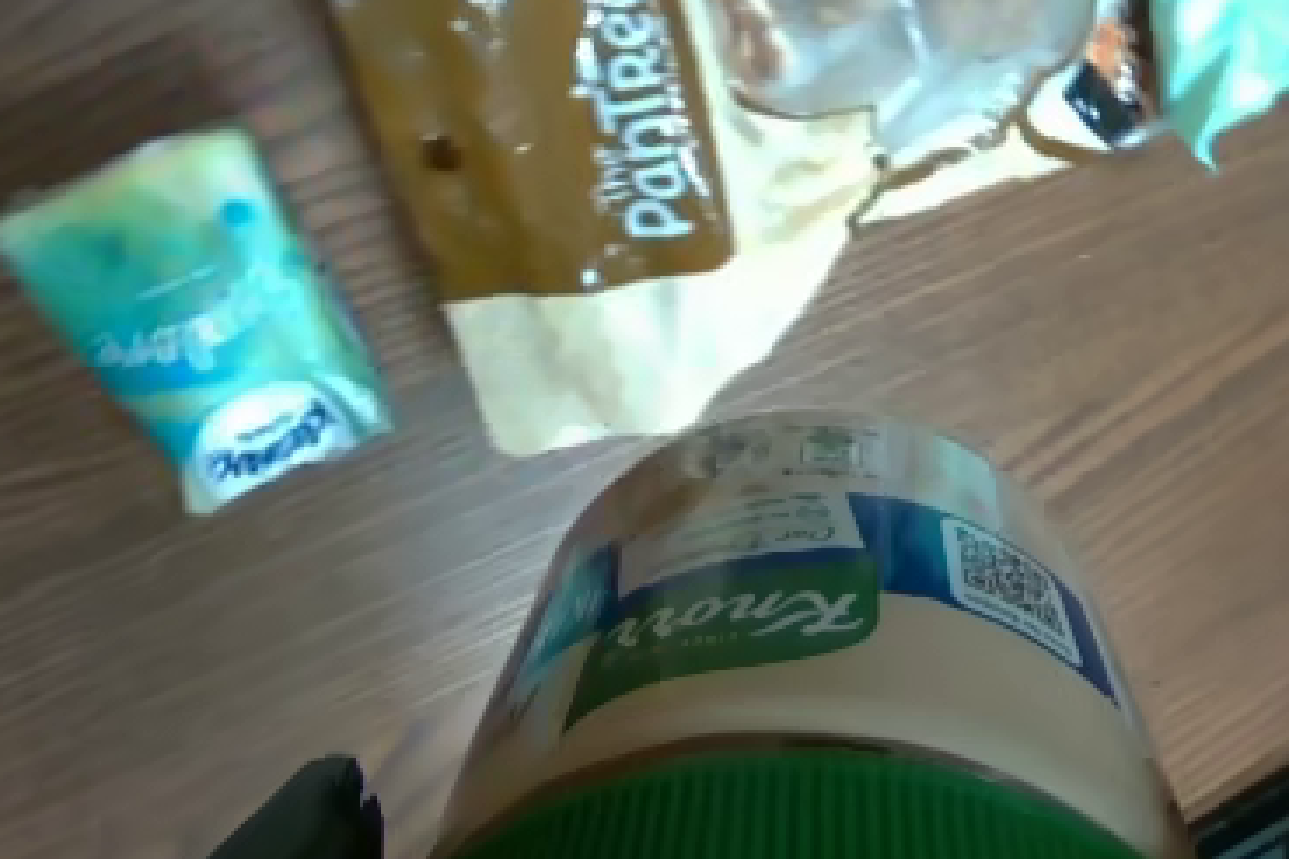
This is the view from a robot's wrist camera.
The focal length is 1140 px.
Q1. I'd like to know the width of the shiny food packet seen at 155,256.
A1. About 49 millimeters

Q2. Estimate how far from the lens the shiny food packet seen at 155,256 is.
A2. About 229 millimeters

